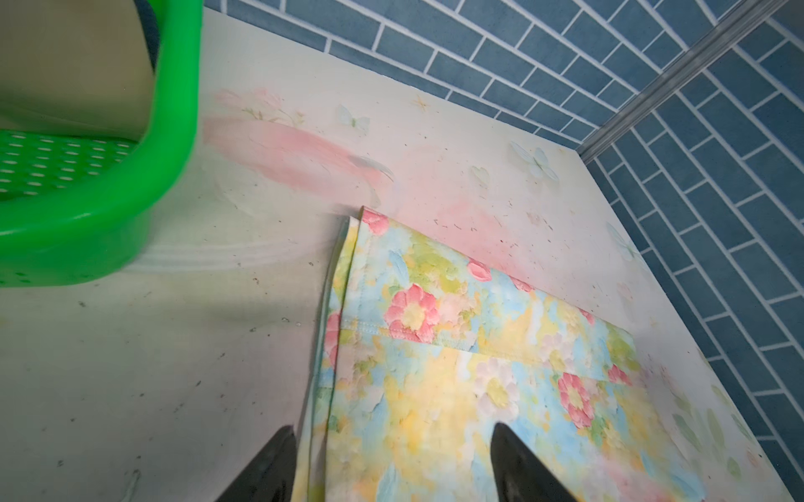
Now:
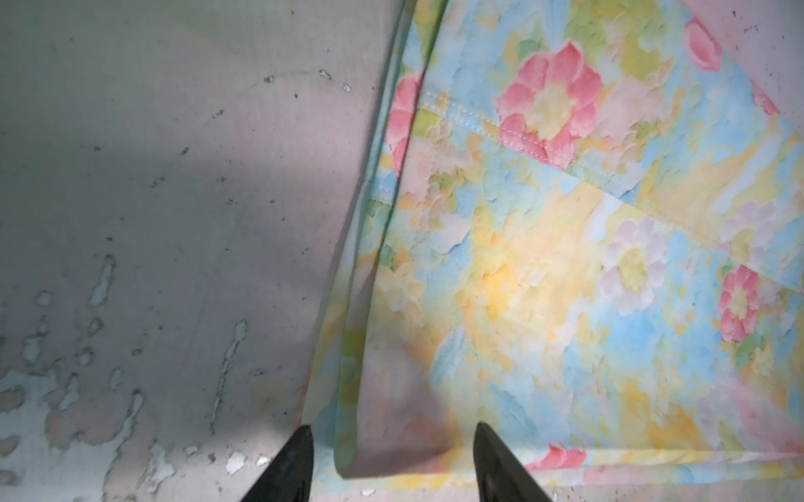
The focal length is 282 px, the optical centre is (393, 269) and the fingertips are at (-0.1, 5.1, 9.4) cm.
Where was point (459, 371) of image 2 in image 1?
[396, 499]
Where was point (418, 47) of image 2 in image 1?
[337, 298]
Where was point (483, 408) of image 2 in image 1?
out of view
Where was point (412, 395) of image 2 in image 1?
out of view
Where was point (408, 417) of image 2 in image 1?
out of view
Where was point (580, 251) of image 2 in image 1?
[458, 388]
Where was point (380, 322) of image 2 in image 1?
[333, 473]
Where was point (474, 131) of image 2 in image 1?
[374, 333]
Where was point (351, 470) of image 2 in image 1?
out of view
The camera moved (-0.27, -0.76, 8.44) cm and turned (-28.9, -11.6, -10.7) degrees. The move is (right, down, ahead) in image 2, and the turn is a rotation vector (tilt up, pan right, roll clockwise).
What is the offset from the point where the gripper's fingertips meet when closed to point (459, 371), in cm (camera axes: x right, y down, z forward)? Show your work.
Same point in image 1: (396, 499)
Lens distortion: small, but non-square pixels can throw off triangulation
Estimated depth ≈ 11.9 cm
Right of the camera ≈ 2.8 cm
Down from the camera ≈ 4.0 cm
Offset = (right, down, depth) - fingertips = (2.8, 4.0, 11.9) - (-0.1, 5.1, 9.4) = (2.9, -1.1, 2.5) cm
Would the fingertips close on that exact spot? no
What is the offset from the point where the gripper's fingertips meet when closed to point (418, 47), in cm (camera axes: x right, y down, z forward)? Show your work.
Same point in image 1: (337, 298)
Lens distortion: small, but non-square pixels can throw off triangulation
Estimated depth ≈ 11.3 cm
Right of the camera ≈ 1.0 cm
Down from the camera ≈ -8.4 cm
Offset = (right, down, depth) - fingertips = (1.0, -8.4, 11.3) - (-0.1, 5.1, 9.4) = (1.1, -13.5, 1.9) cm
Would the fingertips close on that exact spot? no
